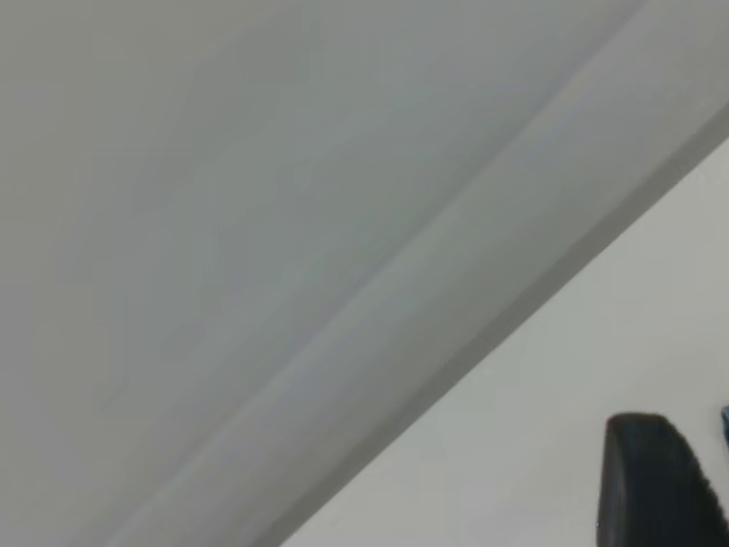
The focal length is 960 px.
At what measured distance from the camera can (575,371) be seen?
425 millimetres

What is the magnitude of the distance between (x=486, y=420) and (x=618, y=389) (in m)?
0.062

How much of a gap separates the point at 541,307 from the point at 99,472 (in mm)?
227

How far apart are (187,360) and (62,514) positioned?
0.103 metres

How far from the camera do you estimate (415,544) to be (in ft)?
1.392

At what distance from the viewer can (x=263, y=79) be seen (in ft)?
1.222

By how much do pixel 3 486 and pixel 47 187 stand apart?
0.164 metres

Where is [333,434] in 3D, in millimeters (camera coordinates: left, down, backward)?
(15, 80, -478)

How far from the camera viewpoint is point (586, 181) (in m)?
0.476

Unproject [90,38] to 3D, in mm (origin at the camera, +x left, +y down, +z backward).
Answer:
(90, -78, -324)

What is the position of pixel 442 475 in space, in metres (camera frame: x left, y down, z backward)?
(-0.035, 0.091, -0.433)

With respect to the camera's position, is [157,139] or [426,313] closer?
[157,139]

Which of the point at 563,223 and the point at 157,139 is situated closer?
the point at 157,139

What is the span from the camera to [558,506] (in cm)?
40.2

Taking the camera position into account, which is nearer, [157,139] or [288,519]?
[157,139]

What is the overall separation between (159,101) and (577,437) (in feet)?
0.724

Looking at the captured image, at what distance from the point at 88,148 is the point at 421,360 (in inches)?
7.72

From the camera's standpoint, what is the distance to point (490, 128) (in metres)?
0.462

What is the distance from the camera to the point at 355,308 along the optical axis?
0.483 metres

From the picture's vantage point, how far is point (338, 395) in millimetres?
481

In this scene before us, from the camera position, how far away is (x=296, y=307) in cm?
47.1
